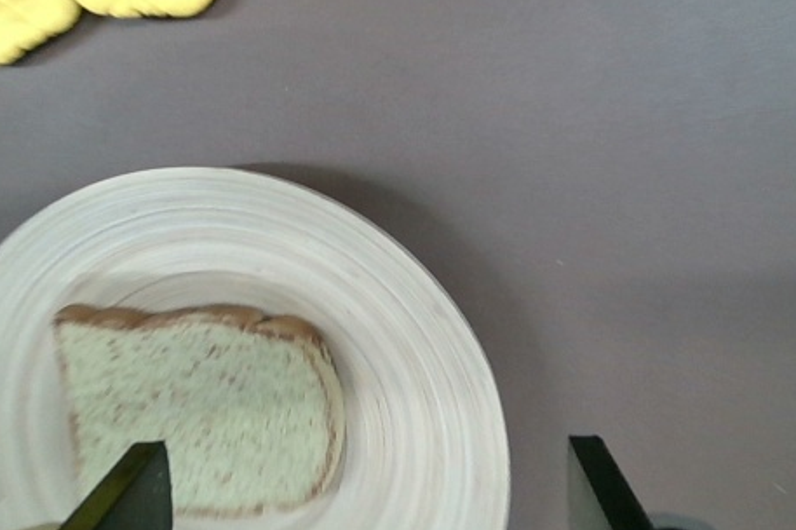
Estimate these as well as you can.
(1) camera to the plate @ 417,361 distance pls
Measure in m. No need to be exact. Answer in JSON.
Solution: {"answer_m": 0.33}
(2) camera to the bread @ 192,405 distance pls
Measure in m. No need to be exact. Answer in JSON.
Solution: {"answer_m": 0.34}
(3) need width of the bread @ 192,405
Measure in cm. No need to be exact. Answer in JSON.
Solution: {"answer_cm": 15}
